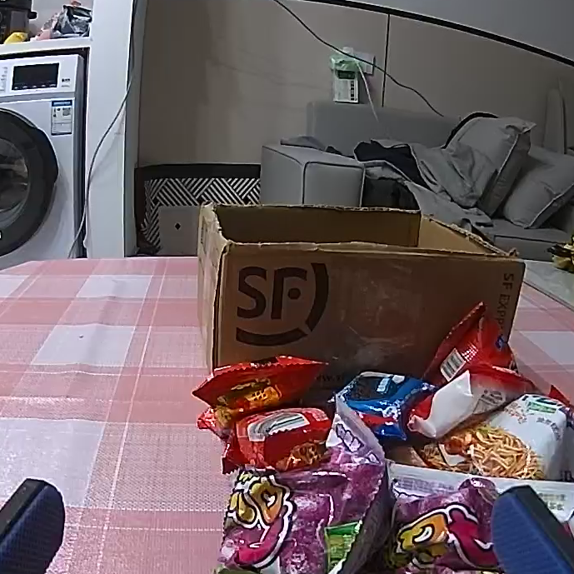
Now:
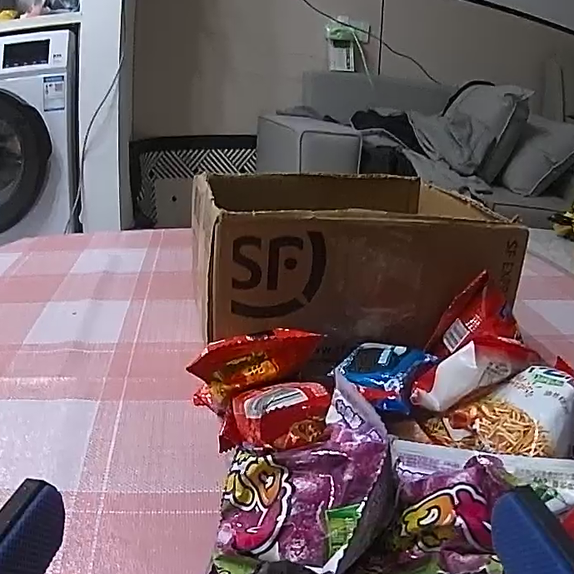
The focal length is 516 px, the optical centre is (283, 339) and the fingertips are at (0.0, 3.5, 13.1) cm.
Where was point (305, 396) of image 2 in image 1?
[306, 420]
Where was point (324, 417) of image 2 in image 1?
[324, 441]
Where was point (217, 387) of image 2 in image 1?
[222, 411]
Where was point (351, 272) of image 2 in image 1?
[352, 303]
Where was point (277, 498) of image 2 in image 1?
[279, 515]
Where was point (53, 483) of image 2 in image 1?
[54, 485]
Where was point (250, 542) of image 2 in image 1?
[252, 557]
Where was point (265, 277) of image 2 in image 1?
[269, 306]
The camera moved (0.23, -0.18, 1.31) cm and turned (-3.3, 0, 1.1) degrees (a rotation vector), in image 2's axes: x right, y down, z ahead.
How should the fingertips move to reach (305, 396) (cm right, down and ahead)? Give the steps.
Match in image 1: (306, 420)
Lens distortion: small
Without the rotation = (306, 420) rotated by (3.3, 0, -1.1) degrees = (307, 389)
Parallax in y = 389 - 396 = -7 px, too small to triangulate
Depth by eye ~ 28.0 cm
Right of the camera = (x - centre x) * depth / focal length = (305 - 283) * 28.0 / 516 = 1.2 cm
Down from the camera = (y - centre y) * depth / focal length = (396 - 339) * 28.0 / 516 = 3.1 cm
From the fingertips = (right, down, depth) - fingertips = (1.2, 3.1, 28.0) - (0.0, 3.5, 13.1) = (1.2, -0.4, 14.9) cm
Between the fingers? no
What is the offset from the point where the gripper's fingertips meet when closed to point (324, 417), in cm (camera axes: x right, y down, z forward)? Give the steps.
Match in image 1: (324, 441)
Lens distortion: small
Without the rotation = (324, 441) rotated by (3.3, 0, -1.1) degrees = (325, 410)
Parallax in y = 410 - 417 = -7 px, too small to triangulate
Depth by eye ~ 26.9 cm
Right of the camera = (x - centre x) * depth / focal length = (324 - 283) * 26.9 / 516 = 2.1 cm
Down from the camera = (y - centre y) * depth / focal length = (417 - 339) * 26.9 / 516 = 4.1 cm
From the fingertips = (right, down, depth) - fingertips = (2.1, 4.1, 26.9) - (0.0, 3.5, 13.1) = (2.1, 0.6, 13.8) cm
Between the fingers? no
